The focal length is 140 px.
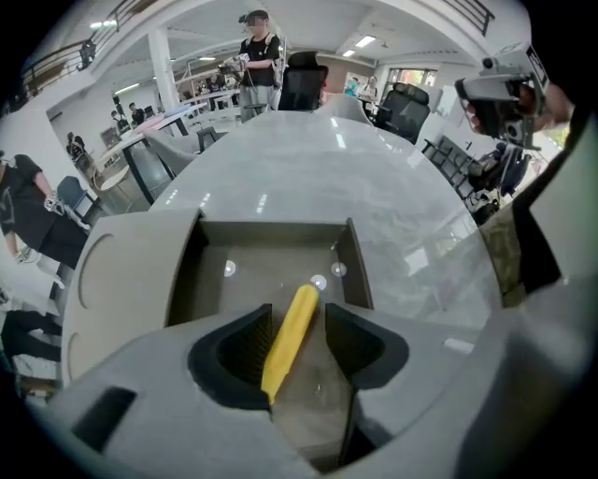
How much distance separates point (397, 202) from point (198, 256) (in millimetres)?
276

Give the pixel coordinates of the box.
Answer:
(186, 272)

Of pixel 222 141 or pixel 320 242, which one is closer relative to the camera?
pixel 320 242

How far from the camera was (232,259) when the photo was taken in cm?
11.2

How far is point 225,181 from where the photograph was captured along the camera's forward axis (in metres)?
0.200

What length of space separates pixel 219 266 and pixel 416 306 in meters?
0.198

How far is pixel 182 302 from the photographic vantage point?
0.098 meters

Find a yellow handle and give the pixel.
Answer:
(293, 322)

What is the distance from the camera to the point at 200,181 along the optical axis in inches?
7.80

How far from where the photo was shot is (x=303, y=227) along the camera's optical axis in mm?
115

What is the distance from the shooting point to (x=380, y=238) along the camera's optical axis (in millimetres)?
160

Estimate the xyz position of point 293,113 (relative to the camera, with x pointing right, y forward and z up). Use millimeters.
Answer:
(-23, 470, 501)

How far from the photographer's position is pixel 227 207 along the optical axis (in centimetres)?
17.0

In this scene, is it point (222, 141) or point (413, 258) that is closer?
point (413, 258)

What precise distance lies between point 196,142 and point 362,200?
38.17 inches

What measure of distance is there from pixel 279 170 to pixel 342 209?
122 mm

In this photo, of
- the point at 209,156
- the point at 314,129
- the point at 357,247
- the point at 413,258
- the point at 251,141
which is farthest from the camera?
the point at 314,129

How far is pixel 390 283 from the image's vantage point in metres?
0.129

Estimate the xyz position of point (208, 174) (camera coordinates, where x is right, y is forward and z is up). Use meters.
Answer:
(-0.158, 0.209, 0.107)
